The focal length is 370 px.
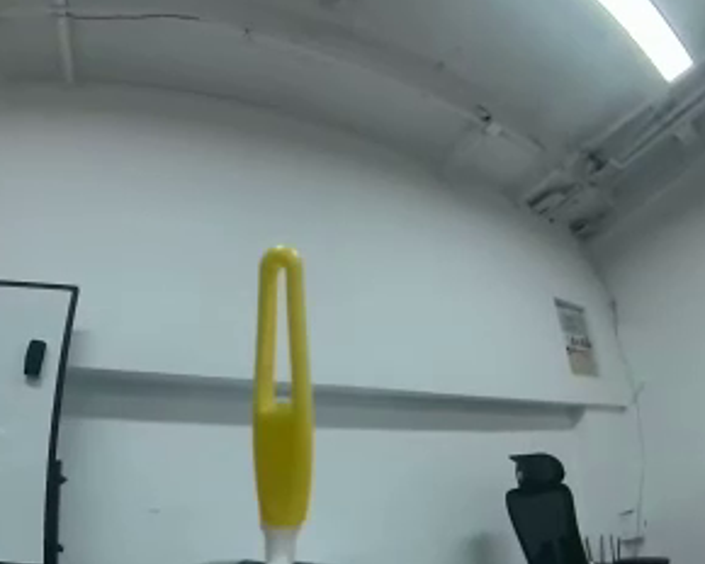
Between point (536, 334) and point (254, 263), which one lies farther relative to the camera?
point (536, 334)

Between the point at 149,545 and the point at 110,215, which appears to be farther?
the point at 110,215

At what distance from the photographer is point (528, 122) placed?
102.18 inches

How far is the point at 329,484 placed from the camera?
4.659 ft

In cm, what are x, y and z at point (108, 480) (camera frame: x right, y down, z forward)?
(-88.9, 69.8, 101.4)

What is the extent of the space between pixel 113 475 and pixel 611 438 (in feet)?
10.67

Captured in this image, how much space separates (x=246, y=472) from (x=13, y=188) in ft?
5.31

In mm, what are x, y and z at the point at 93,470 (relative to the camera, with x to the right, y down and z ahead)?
(-944, 658, 1005)

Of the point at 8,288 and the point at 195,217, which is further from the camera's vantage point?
the point at 195,217

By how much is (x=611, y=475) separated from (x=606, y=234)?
6.771 feet

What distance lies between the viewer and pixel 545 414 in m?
2.33

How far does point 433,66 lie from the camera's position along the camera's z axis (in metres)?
2.22

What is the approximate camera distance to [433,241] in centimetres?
224.2

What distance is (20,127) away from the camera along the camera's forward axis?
1373 millimetres

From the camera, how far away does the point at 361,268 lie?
1860 millimetres

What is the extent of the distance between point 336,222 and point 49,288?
1348 millimetres

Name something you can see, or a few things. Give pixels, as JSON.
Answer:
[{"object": "brush", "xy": [280, 407]}]

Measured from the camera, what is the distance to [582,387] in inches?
94.83
